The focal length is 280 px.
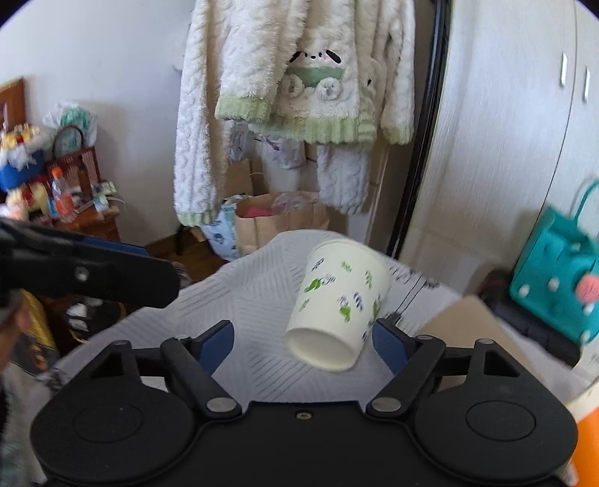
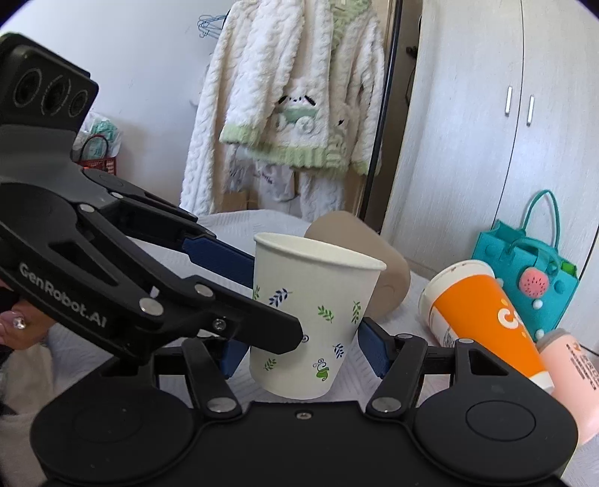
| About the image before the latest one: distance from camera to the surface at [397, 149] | 89 centimetres. |
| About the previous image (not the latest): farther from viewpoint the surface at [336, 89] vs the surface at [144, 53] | The surface at [144, 53]. |
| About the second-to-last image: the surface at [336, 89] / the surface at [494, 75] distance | 43 centimetres. |
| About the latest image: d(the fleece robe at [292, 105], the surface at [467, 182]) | 54 centimetres. |
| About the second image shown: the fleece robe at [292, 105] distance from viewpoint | 63 centimetres. |
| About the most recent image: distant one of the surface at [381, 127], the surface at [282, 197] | The surface at [282, 197]. |
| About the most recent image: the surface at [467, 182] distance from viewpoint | 70 centimetres. |
